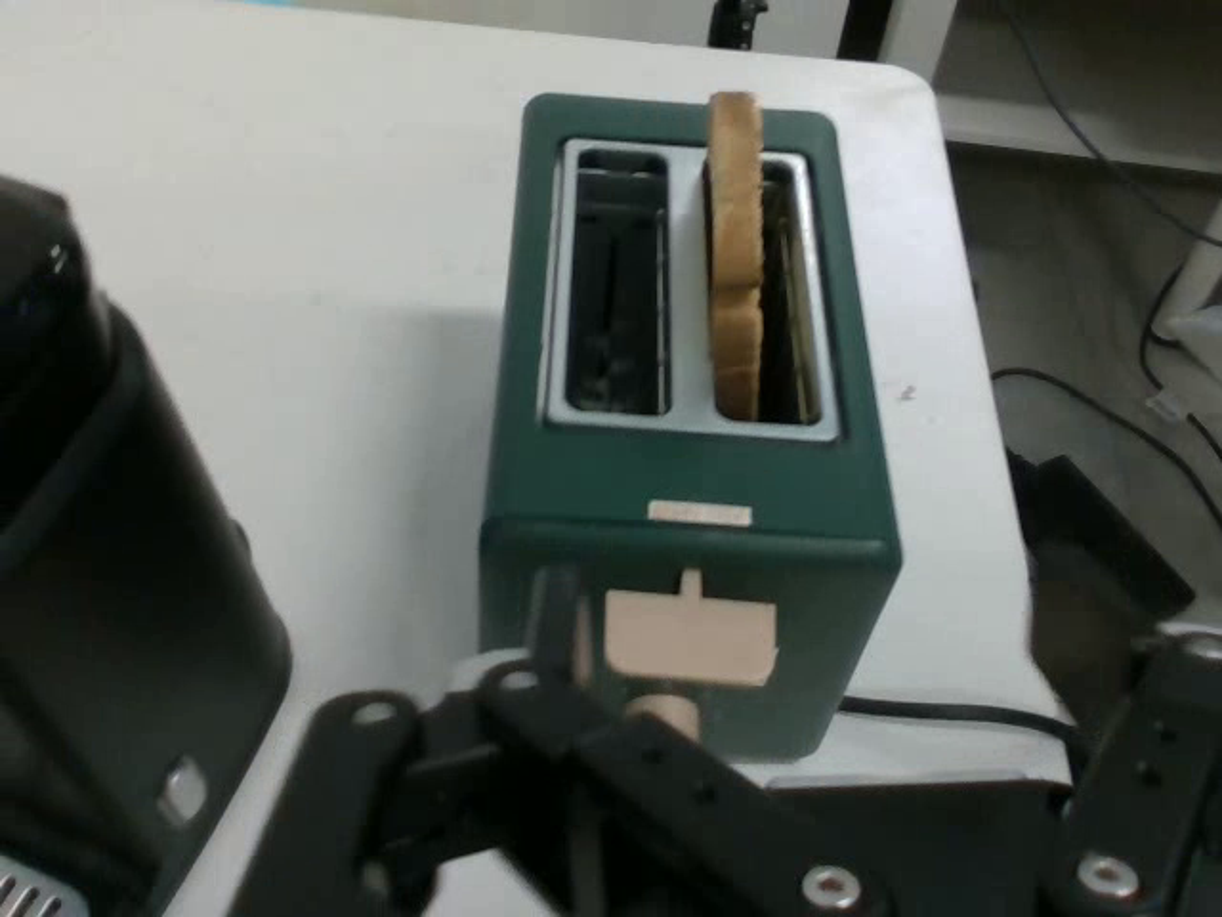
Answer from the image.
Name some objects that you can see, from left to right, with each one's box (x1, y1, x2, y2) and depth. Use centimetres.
black coffee machine: [0, 180, 290, 917]; 35.3 cm
green toaster: [479, 96, 901, 760]; 34.7 cm
bread slice: [706, 94, 764, 420]; 36.0 cm

